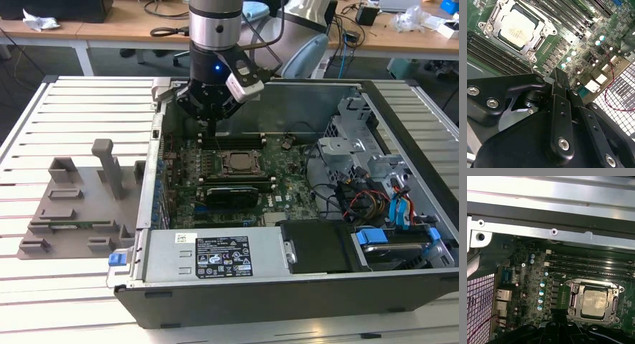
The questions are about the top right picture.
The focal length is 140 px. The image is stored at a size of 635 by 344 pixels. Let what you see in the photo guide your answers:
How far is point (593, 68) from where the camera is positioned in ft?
0.82

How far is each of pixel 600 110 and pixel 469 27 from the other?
0.22 metres

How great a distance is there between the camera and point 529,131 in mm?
70

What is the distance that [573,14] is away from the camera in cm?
20.4

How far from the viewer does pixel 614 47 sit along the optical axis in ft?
0.77

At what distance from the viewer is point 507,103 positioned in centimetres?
9.4

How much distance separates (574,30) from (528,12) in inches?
2.95

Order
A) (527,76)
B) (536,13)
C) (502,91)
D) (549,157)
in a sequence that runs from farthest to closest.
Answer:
1. (536,13)
2. (527,76)
3. (502,91)
4. (549,157)

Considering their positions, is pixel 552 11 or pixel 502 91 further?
pixel 552 11

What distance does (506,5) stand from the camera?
0.19 meters

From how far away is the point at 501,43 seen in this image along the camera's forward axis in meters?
0.22

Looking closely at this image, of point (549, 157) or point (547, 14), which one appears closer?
point (549, 157)

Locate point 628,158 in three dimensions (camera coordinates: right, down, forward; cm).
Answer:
(4.4, 4.3, 7.9)

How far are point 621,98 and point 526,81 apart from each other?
0.496 ft

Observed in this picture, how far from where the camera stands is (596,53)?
23.7 centimetres

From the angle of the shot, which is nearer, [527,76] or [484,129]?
[484,129]

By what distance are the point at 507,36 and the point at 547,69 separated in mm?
85

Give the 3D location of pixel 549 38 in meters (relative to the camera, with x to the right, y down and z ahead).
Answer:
(-0.002, -0.074, 0.222)

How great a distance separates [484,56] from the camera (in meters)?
0.23

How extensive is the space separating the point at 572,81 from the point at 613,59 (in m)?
0.08

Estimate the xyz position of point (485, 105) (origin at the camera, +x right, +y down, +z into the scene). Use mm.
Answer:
(-32, 10, 67)

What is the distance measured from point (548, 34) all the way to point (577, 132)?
0.17 meters

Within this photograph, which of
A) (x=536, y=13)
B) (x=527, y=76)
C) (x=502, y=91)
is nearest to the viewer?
(x=502, y=91)
